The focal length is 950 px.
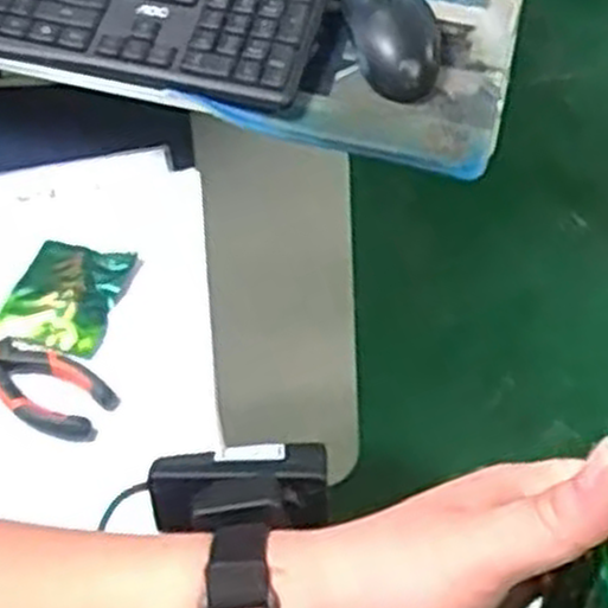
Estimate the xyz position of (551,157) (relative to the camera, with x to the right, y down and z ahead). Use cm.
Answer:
(47.4, -28.6, 184.9)

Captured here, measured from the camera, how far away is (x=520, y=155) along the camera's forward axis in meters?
1.80

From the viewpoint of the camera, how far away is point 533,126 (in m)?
1.87

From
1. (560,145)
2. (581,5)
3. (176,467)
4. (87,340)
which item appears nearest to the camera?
(176,467)

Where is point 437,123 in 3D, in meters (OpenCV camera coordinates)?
(0.090, -0.122, 0.642)

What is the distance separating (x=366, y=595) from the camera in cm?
32.9

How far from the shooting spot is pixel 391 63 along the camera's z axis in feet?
2.15

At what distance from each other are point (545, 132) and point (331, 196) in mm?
992

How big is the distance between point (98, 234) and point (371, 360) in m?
0.98

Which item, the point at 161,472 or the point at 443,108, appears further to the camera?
the point at 443,108

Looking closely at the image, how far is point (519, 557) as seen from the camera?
0.31m

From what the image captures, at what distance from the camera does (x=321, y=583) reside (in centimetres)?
33.6

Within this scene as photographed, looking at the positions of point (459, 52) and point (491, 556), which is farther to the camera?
point (459, 52)

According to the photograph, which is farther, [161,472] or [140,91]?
[140,91]

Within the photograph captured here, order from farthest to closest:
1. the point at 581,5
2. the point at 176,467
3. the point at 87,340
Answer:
the point at 581,5 → the point at 87,340 → the point at 176,467

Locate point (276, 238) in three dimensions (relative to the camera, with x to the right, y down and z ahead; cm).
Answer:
(-3.0, -7.3, 105.1)

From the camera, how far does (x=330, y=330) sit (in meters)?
1.13

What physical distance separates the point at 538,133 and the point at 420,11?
4.129 ft

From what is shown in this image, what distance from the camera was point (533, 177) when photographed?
1.79 meters

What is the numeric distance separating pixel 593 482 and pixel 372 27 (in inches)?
17.45

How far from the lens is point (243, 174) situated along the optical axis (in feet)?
3.23

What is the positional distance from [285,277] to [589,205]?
0.94 meters

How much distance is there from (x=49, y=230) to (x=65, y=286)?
7.0cm
